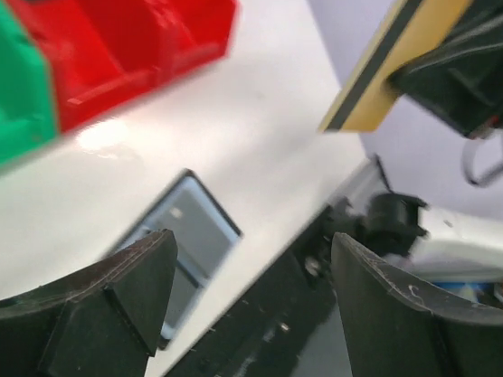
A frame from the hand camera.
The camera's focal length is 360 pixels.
### to line up with the green bin at x=13, y=119, should the gripper go left or right?
left

### In terms of the image's left and right, which way does the tan-gold credit card at x=429, y=6 go to reach the green bin at x=13, y=119?
left

### Does a forward translation of 20 centimeters carry the gripper's fingertips past the point level with the green bin at x=13, y=119?
Yep.

### can you tell me if the tan-gold credit card at x=429, y=6 is down or up from the green bin at x=13, y=119 in the picture?
up

